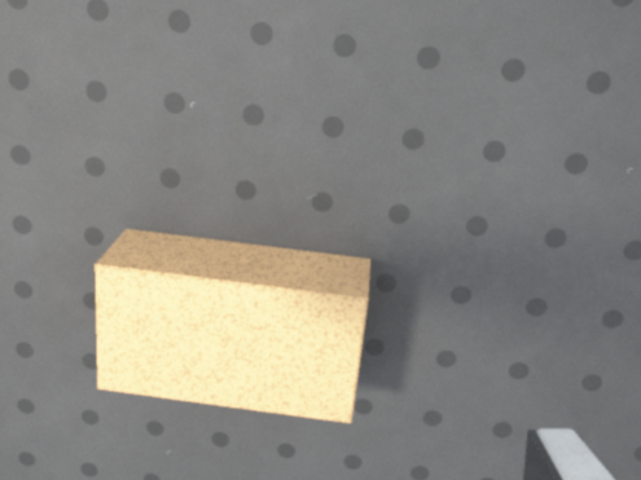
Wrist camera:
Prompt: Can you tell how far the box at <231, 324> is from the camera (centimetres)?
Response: 25.4 centimetres or so.

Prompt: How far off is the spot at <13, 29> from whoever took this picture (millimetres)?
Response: 255 millimetres or so.

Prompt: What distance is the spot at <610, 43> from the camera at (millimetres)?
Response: The spot at <610, 43> sits about 240 millimetres away.

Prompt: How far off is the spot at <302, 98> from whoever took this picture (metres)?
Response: It's roughly 0.256 metres from the lens.

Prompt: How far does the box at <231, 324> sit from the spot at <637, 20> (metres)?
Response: 0.166 metres

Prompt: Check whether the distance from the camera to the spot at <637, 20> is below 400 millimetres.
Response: yes

